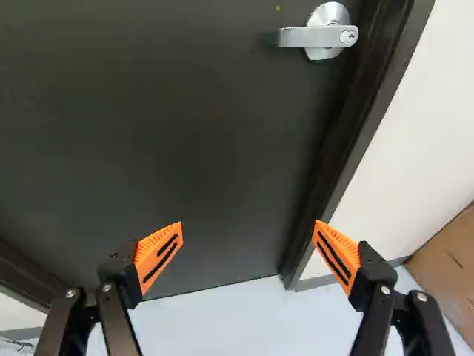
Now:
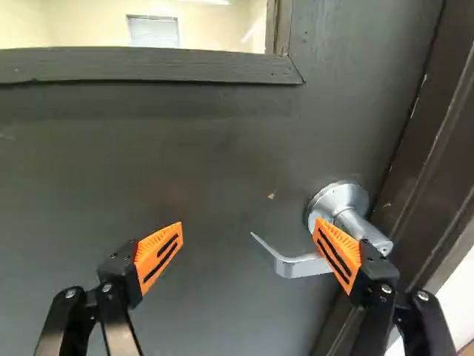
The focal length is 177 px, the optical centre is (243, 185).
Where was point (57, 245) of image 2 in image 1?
[134, 32]
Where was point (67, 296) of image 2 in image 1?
on the gripper
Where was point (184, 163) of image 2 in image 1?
out of view
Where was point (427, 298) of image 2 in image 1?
on the gripper
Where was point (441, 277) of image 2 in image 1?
[395, 74]
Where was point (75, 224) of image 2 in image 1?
[147, 13]
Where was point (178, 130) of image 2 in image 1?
out of view
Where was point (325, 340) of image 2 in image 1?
[312, 183]
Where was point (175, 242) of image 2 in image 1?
on the gripper
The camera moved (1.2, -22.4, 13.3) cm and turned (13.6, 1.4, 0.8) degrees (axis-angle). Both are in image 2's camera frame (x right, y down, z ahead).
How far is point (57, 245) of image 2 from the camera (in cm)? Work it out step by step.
In image 1: (134, 32)
Lens distortion: too large to triangulate
Estimated depth ≈ 17.6 cm
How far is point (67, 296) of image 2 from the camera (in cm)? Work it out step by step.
In image 1: it moves with the camera, so can't triangulate
Estimated depth ≈ 9.7 cm
